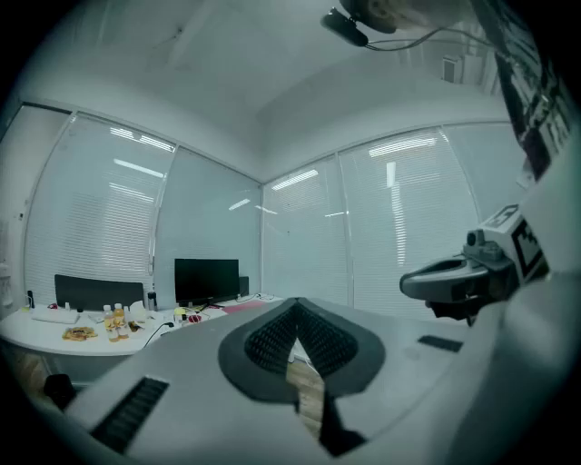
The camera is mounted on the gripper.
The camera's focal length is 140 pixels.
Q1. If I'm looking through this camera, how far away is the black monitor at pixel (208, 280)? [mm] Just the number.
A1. 1153

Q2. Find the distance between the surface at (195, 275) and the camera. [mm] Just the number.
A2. 1064

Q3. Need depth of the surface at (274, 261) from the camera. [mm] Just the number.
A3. 1691

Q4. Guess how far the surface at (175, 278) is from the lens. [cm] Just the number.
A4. 92.1

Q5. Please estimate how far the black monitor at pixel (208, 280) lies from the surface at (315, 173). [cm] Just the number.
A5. 162.2

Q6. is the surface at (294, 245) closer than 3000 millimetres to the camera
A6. Yes

